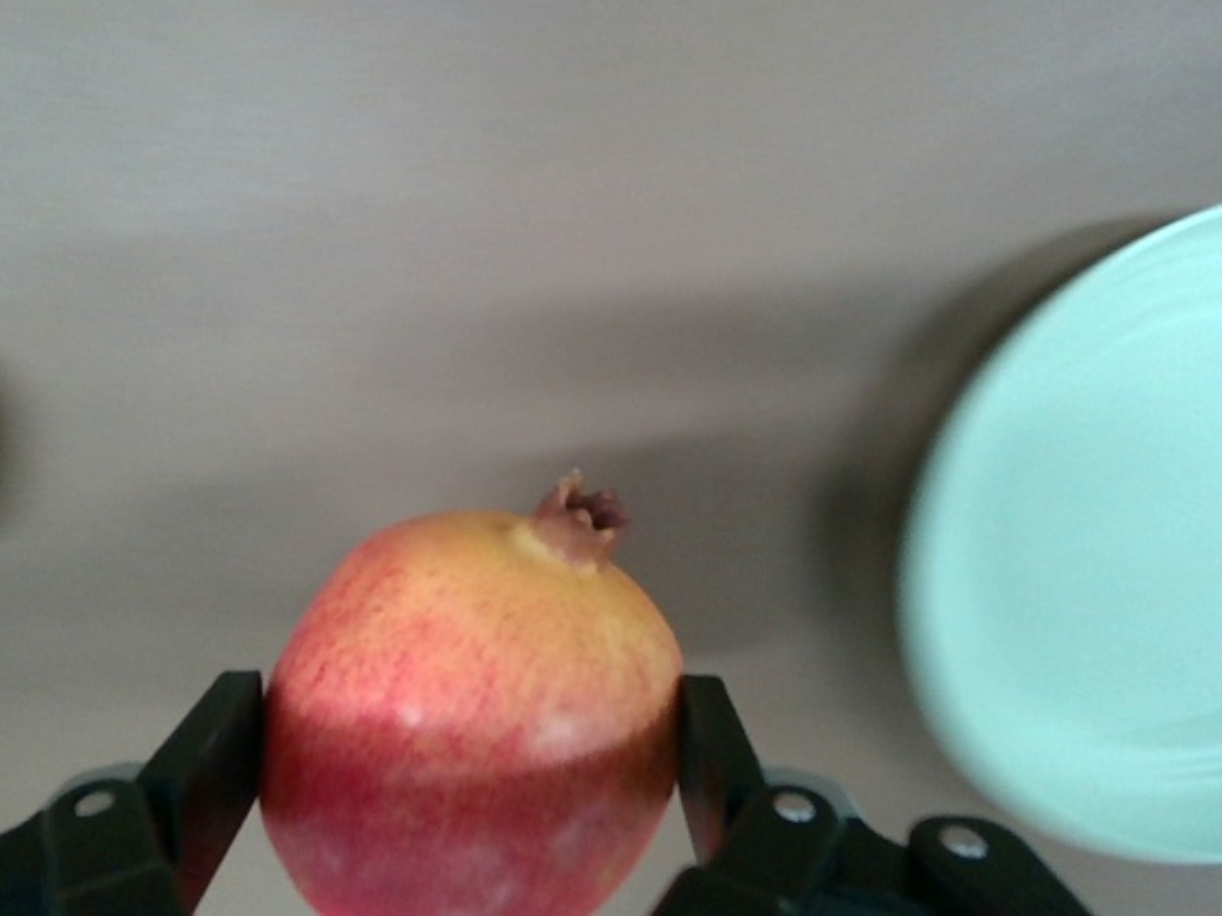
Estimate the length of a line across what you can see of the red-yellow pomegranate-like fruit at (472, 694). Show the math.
Real span: about 7.1 cm
Opposite edges: (268, 694), (676, 694)
Span in pixels = 676 - 268 = 408 px
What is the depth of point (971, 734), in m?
0.281
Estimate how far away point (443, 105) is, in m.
0.262
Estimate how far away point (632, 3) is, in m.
0.257
